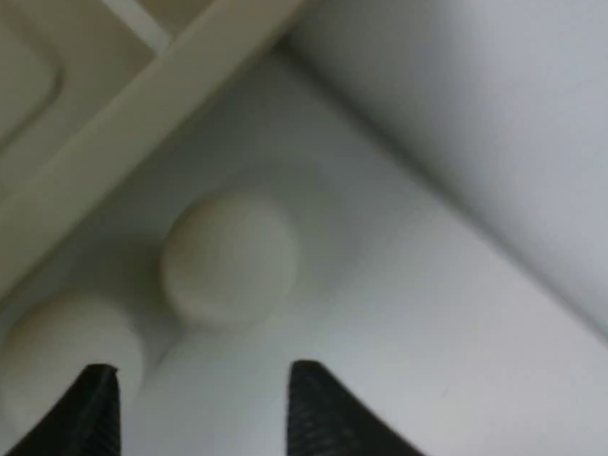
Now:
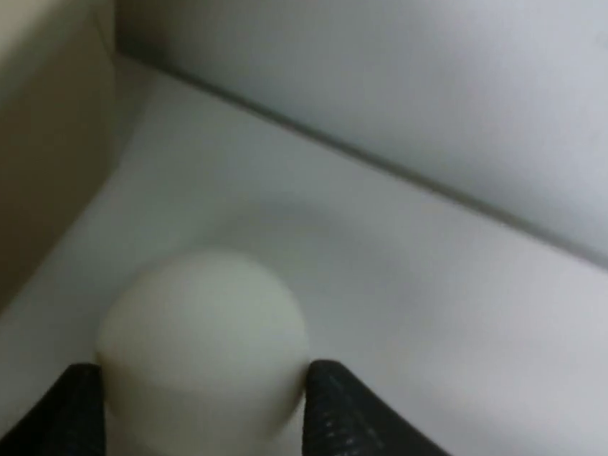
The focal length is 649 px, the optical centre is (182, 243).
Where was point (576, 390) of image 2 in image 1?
[417, 291]
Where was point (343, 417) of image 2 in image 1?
on the gripper
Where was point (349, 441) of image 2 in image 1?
on the gripper
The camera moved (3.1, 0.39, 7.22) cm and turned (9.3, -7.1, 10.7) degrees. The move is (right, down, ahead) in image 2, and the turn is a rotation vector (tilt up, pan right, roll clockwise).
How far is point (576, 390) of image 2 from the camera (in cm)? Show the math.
Same point in image 1: (417, 291)
Lens distortion: small
Without the rotation = (417, 291) rotated by (-9.3, 7.1, -10.7) degrees = (534, 348)
Parallax in x = 534 − 576 = -42 px
Pixels from centre = 534 − 182 = 352 px
Depth = (focal length × move right − pixels from centre × move ahead) ÷ parallax = (649 × 3.1 − 352 × 7.22) ÷ (-42) = (2011.9 − 2541.44) ÷ (-42) = -529.54 ÷ (-42) = 12.6 cm
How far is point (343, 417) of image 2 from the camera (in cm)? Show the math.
Same point in image 1: it moves with the camera, so can't triangulate
Depth ≈ 9.5 cm
